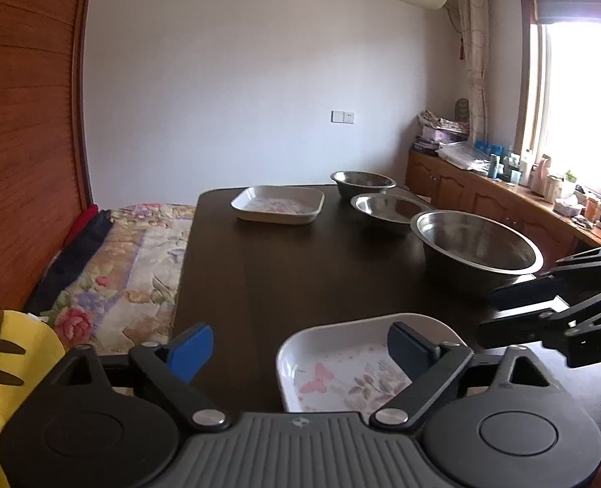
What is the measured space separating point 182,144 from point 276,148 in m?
0.616

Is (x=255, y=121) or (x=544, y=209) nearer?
(x=544, y=209)

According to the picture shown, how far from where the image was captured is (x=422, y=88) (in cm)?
192.5

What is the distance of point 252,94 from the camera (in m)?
1.769

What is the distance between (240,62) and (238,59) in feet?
0.083

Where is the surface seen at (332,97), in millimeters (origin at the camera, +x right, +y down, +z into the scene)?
(207, -968, 1871)

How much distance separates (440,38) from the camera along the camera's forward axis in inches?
68.76

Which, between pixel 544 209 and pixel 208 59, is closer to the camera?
pixel 544 209

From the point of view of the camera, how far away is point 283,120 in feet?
6.188

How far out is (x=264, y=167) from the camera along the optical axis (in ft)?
6.568

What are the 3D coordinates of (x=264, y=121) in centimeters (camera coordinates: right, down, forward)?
(-22.8, -78.4, 186.7)

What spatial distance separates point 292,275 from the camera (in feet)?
1.089

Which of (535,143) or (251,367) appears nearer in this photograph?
(251,367)

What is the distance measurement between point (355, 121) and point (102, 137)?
171.2 cm

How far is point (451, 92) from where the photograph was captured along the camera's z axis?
6.414 feet

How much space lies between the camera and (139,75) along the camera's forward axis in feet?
5.035

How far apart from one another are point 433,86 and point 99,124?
7.674 ft

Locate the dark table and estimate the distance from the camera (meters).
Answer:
(299, 266), 0.350 meters
